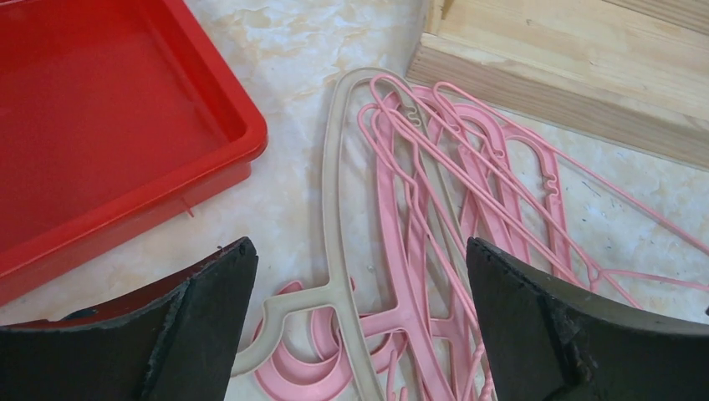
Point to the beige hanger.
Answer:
[334, 208]

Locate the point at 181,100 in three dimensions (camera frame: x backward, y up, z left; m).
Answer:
(-0.326, 0.091, 0.163)

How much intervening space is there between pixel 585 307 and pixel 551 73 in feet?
1.116

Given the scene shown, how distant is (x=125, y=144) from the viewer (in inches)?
11.92

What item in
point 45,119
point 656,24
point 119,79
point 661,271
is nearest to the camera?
point 45,119

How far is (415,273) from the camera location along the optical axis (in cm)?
29.9

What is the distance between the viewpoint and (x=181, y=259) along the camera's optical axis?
0.918 ft

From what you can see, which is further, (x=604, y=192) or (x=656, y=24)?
(x=656, y=24)

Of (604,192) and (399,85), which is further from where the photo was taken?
(604,192)

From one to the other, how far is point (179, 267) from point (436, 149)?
0.236 metres

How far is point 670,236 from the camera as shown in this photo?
37.2cm

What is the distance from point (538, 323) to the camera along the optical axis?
91mm

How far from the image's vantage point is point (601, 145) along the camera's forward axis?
398 mm

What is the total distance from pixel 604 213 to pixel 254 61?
0.386 meters

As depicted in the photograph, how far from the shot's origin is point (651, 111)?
357mm

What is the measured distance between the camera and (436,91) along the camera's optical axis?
369 mm

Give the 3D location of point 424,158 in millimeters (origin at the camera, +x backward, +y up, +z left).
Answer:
(-333, 39, -59)

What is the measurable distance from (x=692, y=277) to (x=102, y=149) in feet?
1.852
